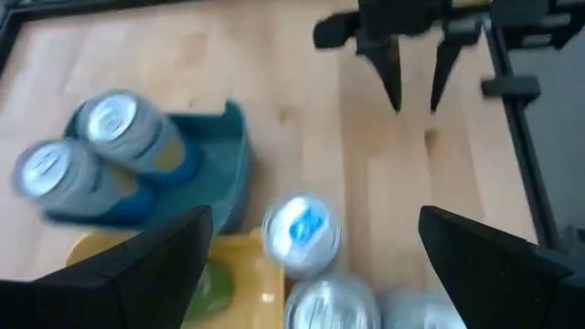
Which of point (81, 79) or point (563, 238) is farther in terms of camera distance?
point (81, 79)

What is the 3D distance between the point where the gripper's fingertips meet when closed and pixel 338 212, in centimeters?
23.4

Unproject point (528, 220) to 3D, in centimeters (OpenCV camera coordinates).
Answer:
(24.2, 5.5, 30.3)

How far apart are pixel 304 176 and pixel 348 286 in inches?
7.00

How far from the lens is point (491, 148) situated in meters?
0.335

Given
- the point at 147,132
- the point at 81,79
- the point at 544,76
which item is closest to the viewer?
the point at 147,132

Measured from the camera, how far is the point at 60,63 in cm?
49.9

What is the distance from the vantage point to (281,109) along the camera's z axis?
0.398m

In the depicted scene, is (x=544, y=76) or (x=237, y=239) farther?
(x=544, y=76)

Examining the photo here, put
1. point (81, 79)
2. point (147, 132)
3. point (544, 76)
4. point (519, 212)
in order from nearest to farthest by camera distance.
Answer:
point (147, 132)
point (519, 212)
point (544, 76)
point (81, 79)

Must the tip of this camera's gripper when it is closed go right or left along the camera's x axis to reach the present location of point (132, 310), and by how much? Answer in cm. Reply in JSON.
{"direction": "left", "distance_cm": 4.4}

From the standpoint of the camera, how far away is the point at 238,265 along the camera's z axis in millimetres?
333

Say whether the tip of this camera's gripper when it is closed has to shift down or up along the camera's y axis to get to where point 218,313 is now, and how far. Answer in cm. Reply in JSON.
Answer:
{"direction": "down", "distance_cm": 13.9}

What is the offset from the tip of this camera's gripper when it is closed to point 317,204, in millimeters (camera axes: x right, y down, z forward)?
(6, 8, 109)

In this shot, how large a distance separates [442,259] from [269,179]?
0.283 meters

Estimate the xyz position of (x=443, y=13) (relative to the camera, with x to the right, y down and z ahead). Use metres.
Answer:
(0.119, -0.123, 0.235)

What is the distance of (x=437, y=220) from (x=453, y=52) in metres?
0.216

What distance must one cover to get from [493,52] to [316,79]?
22.8 cm

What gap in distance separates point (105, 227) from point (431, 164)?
0.369 meters

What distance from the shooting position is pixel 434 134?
0.351 m

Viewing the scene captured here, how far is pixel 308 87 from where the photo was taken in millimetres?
404

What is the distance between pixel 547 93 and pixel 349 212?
0.276 m

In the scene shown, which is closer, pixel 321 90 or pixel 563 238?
pixel 563 238

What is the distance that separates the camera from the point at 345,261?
319mm

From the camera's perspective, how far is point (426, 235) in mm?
104

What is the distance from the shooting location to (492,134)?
1.116ft

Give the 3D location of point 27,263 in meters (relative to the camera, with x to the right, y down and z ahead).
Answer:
(-0.345, 0.124, 0.378)
